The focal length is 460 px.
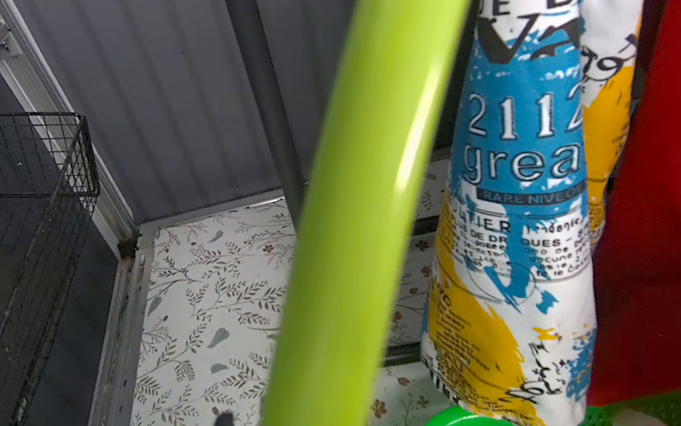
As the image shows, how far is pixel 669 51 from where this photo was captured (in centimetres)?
23.9

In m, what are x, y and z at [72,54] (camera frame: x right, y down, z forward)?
(-0.360, -0.200, 0.551)

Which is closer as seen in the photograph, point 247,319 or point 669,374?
point 669,374

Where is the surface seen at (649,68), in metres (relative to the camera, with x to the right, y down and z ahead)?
(0.150, -0.069, 0.261)

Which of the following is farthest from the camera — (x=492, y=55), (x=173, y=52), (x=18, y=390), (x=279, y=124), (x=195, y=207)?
(x=195, y=207)

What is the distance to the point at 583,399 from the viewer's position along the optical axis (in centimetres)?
32.3

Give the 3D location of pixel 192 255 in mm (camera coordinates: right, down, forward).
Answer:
(-227, 60, 674)

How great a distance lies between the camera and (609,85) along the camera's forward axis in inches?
9.26

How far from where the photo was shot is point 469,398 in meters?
0.335

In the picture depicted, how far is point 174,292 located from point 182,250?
0.073 metres

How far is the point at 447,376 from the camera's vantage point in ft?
1.150

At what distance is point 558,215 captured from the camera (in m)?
0.233

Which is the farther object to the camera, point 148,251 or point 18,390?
point 148,251

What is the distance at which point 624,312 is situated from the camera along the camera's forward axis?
0.373 meters

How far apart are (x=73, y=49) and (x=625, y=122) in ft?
1.949

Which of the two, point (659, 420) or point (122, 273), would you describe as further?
point (122, 273)

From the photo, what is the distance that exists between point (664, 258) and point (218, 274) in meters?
0.491

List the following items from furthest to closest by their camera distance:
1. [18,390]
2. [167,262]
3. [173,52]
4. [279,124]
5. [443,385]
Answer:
[167,262], [173,52], [279,124], [443,385], [18,390]

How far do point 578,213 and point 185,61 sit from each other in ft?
1.705

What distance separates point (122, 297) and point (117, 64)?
1.084 ft

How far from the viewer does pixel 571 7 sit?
0.613 feet

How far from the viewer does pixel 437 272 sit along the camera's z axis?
0.313 m
